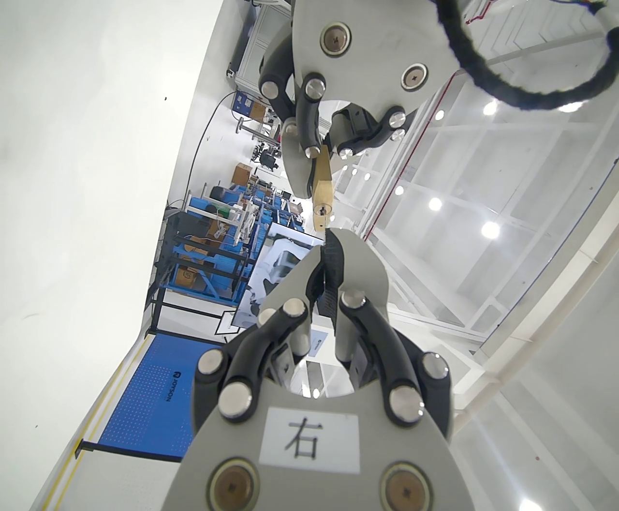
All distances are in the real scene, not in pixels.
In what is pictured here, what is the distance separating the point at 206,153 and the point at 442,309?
5.445 m

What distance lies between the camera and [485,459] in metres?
3.853

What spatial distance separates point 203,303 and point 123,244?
300.5cm

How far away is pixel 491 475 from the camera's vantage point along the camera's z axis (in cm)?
369.7

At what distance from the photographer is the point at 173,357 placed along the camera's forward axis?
2952 millimetres

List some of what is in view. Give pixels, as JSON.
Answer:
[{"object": "lock", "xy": [320, 202]}]

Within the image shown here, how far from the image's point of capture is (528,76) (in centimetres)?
411.4

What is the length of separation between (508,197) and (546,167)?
747 millimetres

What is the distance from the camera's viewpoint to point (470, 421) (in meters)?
4.220

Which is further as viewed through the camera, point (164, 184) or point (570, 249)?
point (570, 249)

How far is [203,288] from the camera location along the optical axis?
294.3 cm

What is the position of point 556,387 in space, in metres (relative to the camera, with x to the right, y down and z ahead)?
(3.699, 2.221, 3.300)

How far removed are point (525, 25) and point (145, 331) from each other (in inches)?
327.65

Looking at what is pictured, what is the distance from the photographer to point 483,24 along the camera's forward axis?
4.802 m

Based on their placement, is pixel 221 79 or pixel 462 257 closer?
pixel 221 79

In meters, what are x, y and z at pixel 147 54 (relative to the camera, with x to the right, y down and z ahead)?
(-0.189, -0.211, 0.235)

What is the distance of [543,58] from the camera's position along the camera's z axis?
3.845m
